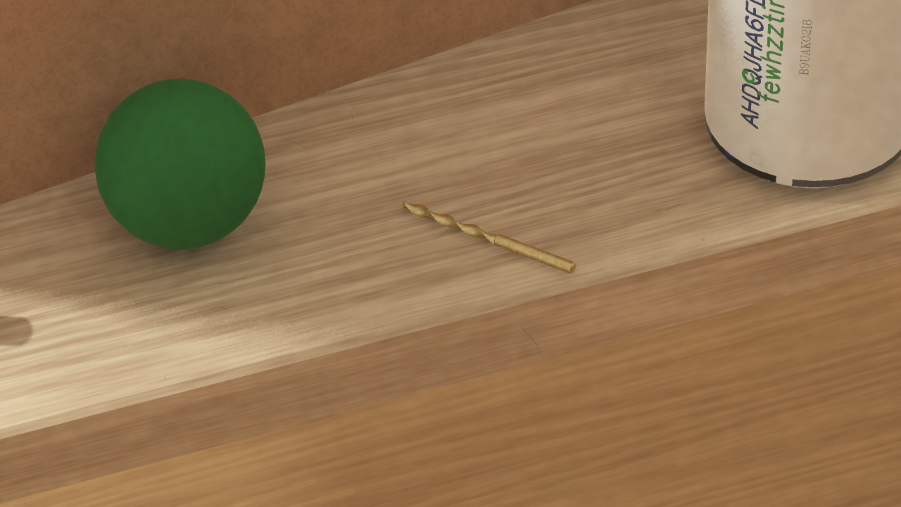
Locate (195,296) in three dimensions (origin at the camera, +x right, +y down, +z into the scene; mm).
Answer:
(-75, 13, 904)

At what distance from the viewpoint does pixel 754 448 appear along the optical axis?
6.763 ft

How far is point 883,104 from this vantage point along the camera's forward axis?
35.66 inches

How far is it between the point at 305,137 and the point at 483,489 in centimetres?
110.7

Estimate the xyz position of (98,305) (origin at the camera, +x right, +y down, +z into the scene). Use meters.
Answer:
(-0.104, 0.015, 0.902)

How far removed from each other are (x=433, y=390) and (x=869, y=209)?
119.8cm

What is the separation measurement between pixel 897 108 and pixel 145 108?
223mm

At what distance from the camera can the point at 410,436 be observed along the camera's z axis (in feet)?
6.82

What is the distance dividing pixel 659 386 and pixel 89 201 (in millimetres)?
1202

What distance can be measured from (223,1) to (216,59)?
0.85 inches

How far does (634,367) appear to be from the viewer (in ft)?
6.95

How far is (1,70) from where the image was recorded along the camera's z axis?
0.90 metres

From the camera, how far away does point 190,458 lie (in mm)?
2070

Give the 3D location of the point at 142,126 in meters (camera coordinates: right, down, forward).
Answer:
(-0.089, -0.037, 0.887)

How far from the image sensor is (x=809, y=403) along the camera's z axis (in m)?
2.09

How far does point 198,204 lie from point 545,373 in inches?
48.88

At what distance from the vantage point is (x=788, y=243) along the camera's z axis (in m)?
0.92

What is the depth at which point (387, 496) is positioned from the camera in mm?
2040
